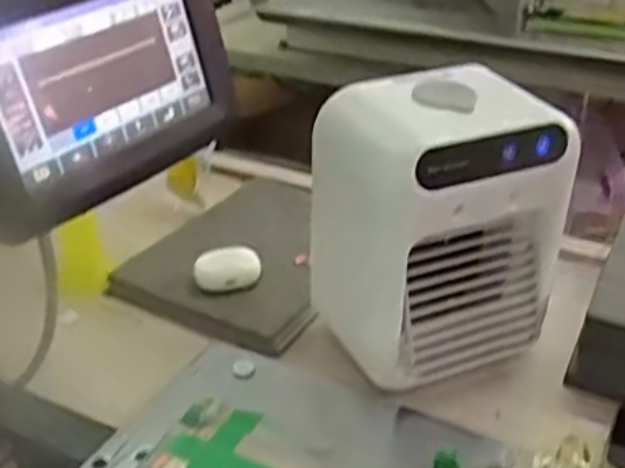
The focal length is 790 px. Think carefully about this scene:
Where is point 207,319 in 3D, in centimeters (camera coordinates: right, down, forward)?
(-8.7, 7.1, 65.2)

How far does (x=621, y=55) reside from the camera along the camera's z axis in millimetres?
1196

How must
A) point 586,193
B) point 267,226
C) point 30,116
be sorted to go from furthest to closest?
point 586,193 > point 267,226 > point 30,116

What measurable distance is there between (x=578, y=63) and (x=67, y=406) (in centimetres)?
99.2

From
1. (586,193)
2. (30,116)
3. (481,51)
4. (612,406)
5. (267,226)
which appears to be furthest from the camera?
(586,193)

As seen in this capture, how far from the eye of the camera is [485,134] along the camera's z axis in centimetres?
50.3

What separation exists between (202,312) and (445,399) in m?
0.21

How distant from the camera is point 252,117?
177.8cm

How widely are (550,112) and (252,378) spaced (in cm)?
29.0

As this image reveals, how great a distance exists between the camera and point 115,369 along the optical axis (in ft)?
2.05

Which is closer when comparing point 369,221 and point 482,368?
point 369,221

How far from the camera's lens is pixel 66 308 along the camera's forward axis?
67.7 centimetres

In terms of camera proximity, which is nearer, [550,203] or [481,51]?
[550,203]

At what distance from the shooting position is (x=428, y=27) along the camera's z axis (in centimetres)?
125.4

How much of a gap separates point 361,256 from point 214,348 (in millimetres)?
157

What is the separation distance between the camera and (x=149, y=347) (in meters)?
0.64

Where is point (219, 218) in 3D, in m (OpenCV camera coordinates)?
(-0.094, -0.016, 0.800)

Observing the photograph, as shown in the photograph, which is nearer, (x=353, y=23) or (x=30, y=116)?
(x=30, y=116)

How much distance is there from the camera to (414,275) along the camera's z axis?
1.790 feet

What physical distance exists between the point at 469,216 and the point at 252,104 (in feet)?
4.13

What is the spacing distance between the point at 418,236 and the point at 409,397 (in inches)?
5.01

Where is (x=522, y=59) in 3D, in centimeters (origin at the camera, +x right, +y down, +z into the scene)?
(34.1, -28.5, 128.1)

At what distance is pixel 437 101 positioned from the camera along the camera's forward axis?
533mm
